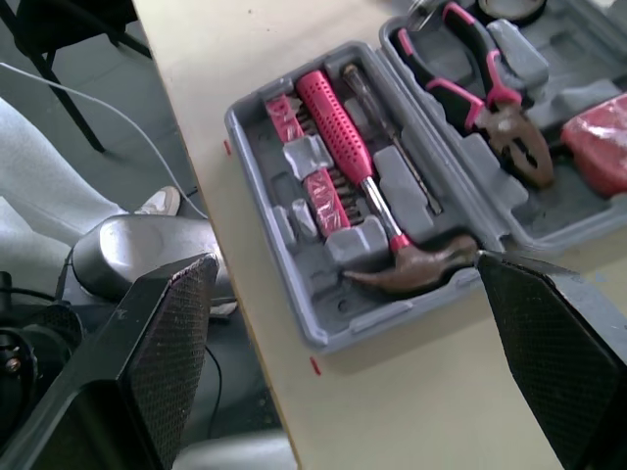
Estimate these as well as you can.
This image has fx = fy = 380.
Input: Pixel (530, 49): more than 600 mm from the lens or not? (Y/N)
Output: N
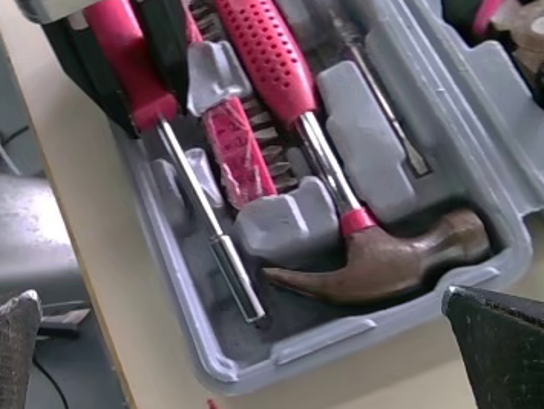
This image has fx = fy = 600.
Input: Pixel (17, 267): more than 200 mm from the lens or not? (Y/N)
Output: Y
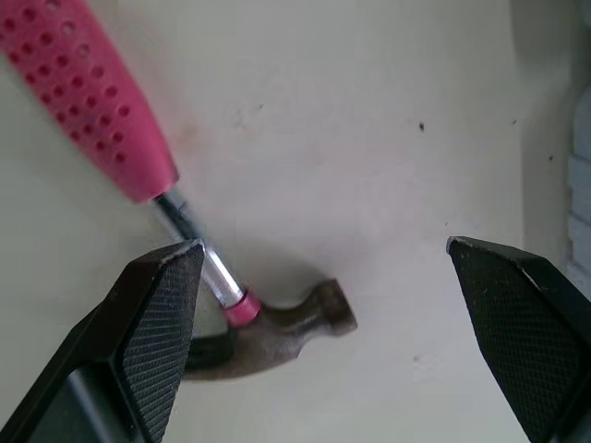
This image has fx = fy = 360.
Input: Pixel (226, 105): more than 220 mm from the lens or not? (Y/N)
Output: N
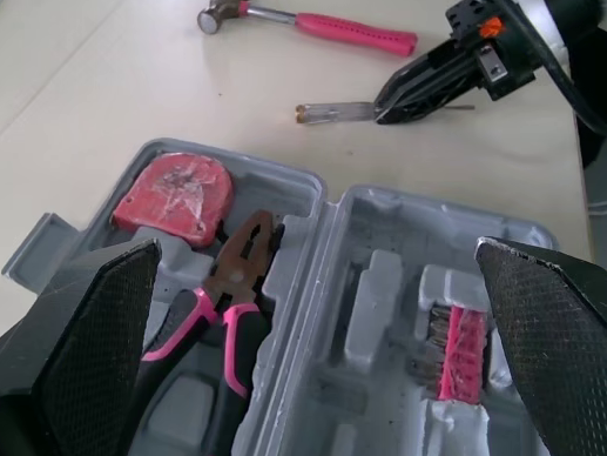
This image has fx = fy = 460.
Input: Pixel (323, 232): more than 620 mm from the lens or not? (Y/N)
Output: N
